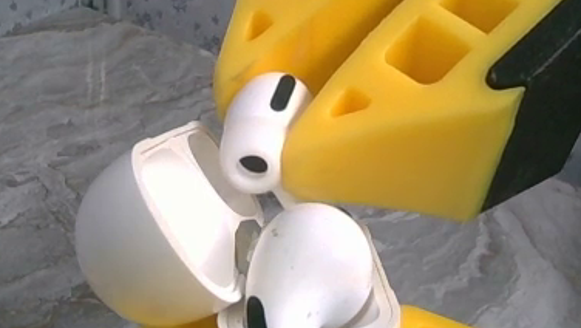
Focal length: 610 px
Query: If the robot kept only the right half of the image, would the lid @ column 159, row 220 still be visible?
Result: No.
Query: On a slide of this picture viewed from its reverse side, which way from the lid @ column 159, row 220 is the white earbud @ column 311, row 274, right or left?
Result: Left.
